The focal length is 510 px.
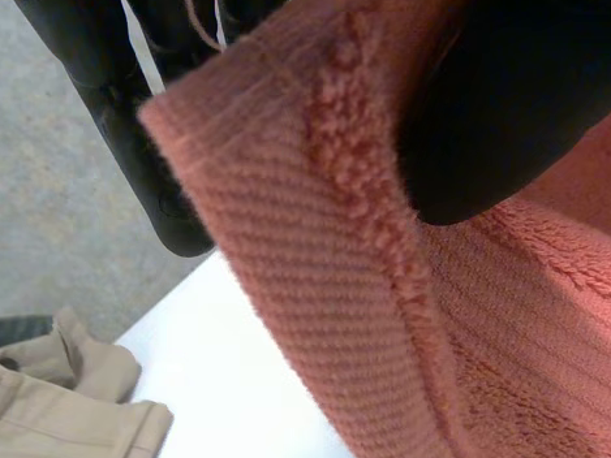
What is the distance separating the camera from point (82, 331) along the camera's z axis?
552 millimetres

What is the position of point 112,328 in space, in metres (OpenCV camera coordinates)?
(-0.238, 0.124, 0.636)

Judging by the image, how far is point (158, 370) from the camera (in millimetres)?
497

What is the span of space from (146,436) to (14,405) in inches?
4.58

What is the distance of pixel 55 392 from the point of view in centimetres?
41.9

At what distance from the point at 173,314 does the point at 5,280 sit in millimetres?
190

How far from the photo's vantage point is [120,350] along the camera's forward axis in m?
0.528

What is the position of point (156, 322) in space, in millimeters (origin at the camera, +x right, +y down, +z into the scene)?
(-173, 109, 600)

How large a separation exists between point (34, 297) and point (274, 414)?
0.390 metres

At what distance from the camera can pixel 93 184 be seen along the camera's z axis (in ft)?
1.970

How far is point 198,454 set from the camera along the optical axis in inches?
13.87

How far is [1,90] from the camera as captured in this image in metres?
0.549

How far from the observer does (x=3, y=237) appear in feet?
1.876

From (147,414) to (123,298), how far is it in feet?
0.896

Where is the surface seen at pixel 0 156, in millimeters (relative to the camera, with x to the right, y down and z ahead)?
(-326, -77, 559)

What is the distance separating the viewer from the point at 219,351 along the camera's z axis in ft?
1.470

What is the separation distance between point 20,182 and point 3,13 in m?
0.174
